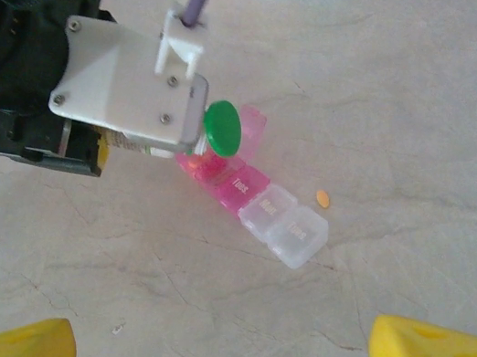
Input: With the tiny pale fleck located at [119, 327] as the goal, is the required motion of the pill organiser strip located at [278, 220] to the left or to the right in the image?
Output: left
Input: Please state whether the pill organiser strip located at [278, 220] is down or up from the tiny pale fleck located at [119, 327] in the image frame.
Output: up
Input: If the gripper travels 0.06 m the way it's pointing, do its fingertips pass the point level with the pill organiser strip located at [278, 220]? (yes/no)
Output: no
